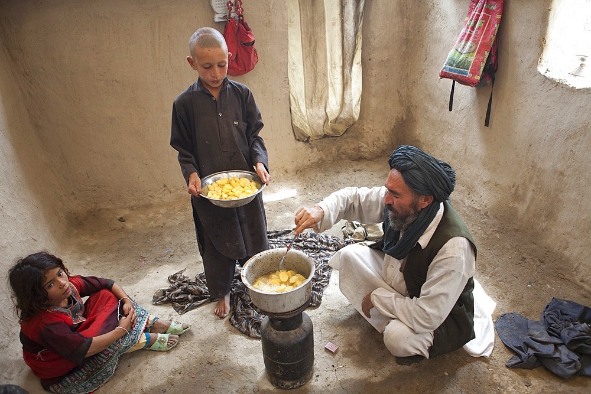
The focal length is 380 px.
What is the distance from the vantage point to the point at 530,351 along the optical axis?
2.34m

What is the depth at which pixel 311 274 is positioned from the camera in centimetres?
193

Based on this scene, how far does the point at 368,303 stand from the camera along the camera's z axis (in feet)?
7.54

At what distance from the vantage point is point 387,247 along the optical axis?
2.34m

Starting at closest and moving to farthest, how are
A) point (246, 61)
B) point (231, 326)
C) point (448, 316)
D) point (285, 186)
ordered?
1. point (448, 316)
2. point (231, 326)
3. point (246, 61)
4. point (285, 186)

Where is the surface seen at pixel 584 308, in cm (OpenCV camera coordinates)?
(189, 73, 250)

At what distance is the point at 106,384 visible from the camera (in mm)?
2326

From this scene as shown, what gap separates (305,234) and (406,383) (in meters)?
1.68

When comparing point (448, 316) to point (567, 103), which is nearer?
point (448, 316)

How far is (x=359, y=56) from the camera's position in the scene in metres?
4.59

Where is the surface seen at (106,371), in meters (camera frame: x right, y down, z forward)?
(-1.15, 1.05, 2.31)

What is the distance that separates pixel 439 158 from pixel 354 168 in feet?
3.49

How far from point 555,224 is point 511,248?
420mm

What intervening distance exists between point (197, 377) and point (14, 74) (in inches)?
125

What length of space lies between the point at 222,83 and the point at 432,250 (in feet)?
5.27

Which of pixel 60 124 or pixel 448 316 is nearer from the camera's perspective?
pixel 448 316

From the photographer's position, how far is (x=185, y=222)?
404 cm

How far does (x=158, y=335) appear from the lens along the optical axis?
2543 mm

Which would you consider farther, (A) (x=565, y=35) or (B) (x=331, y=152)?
(B) (x=331, y=152)

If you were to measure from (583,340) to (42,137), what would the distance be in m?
4.64

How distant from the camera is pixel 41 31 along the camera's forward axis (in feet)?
11.1

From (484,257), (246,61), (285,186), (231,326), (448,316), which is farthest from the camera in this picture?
(285,186)

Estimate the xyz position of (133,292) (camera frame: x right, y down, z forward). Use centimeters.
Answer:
(-132, 78, 312)
